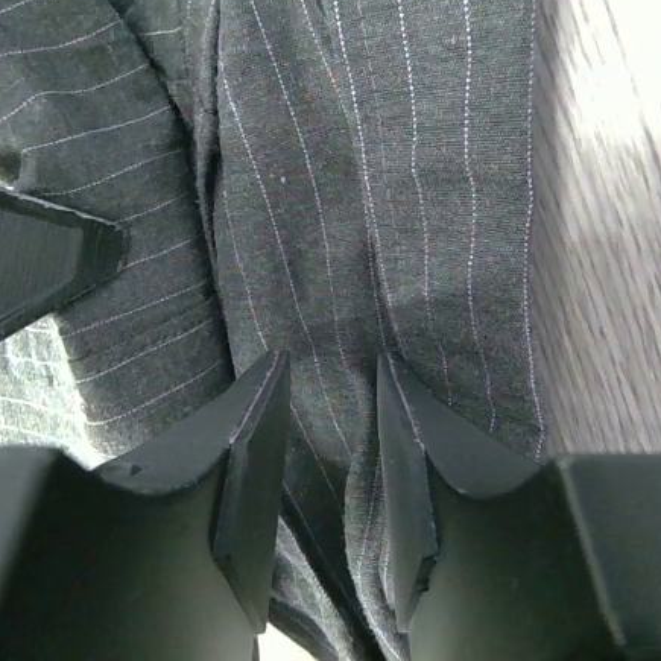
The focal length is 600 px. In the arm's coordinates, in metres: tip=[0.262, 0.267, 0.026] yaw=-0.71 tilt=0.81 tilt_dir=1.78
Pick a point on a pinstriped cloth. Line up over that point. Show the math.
Pinstriped cloth: at (297, 110)
Spot straight below the gripper: (330, 367)
Error right in the picture ≈ -0.008 m
Error up in the picture ≈ 0.062 m
Picture right, in the arm's axes = (cos(yaw), sin(yaw)) = (cos(-0.71), sin(-0.71)) = (0.758, -0.652)
Picture up, in the arm's axes = (-sin(yaw), cos(yaw)) = (0.652, 0.758)
Move = error right · picture right + error up · picture up = -0.008 · (0.758, -0.652) + 0.062 · (0.652, 0.758) = (0.034, 0.052) m
New position = tip + move = (0.262, 0.267) + (0.034, 0.052) = (0.296, 0.319) m
Length of the move = √(0.034² + 0.052²) = 0.062 m
Lined up before moving (within 0.02 m)? 0.062 ≥ 0.02, so no
